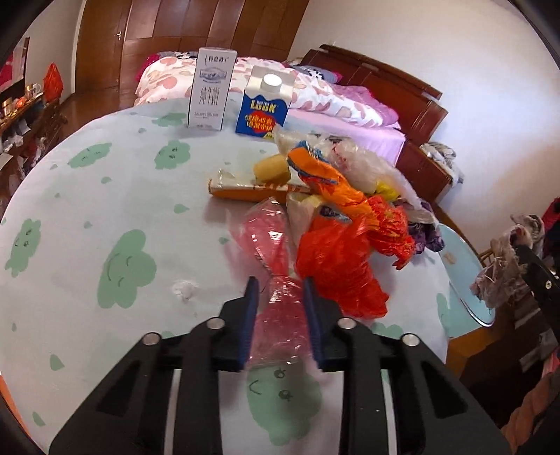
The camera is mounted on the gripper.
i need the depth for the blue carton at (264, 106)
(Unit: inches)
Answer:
Somewhere near 11.2 inches.
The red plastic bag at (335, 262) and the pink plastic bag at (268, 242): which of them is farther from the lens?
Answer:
The pink plastic bag is deeper.
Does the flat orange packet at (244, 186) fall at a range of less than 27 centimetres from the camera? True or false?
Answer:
True
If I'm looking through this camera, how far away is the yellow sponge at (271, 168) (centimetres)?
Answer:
Approximately 17.5 centimetres.
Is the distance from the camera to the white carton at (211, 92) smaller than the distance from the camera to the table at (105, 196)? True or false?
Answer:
False
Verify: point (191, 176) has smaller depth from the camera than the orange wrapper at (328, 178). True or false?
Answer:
False
